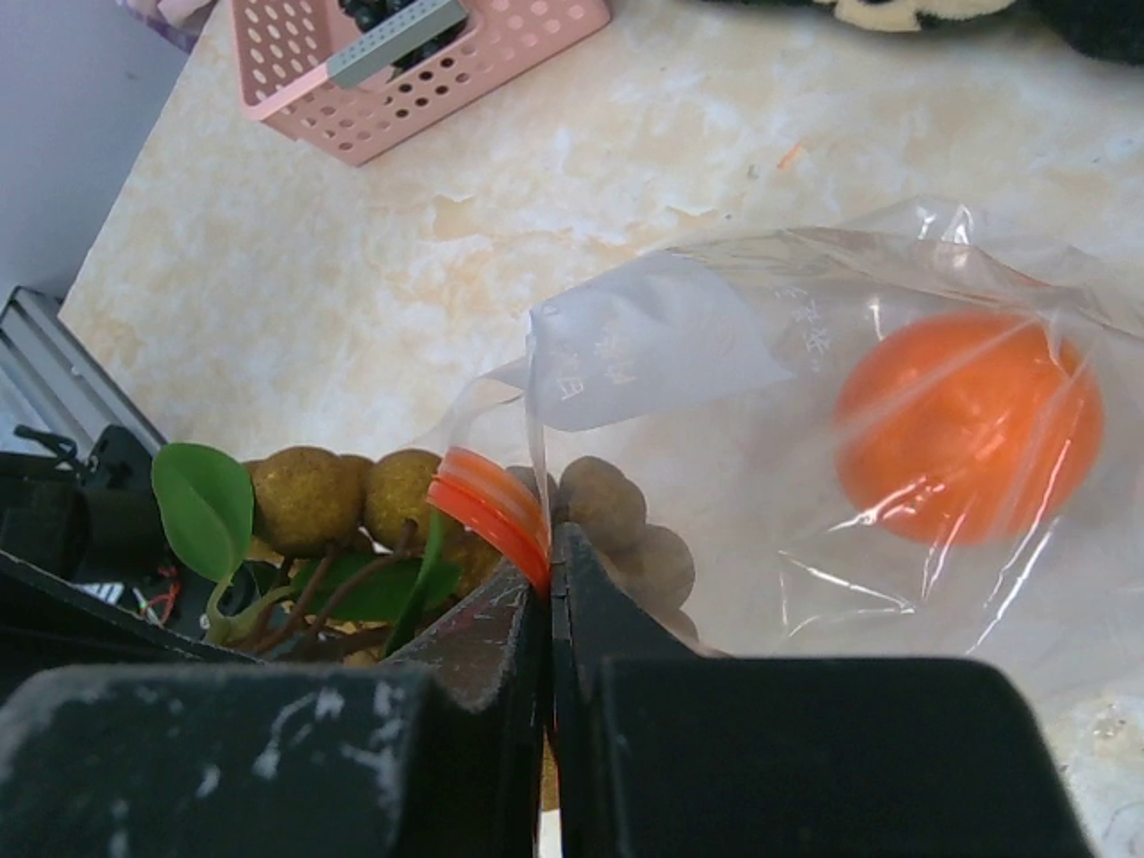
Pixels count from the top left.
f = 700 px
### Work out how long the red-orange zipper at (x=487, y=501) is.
2.4 cm

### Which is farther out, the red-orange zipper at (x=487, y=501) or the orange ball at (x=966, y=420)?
the orange ball

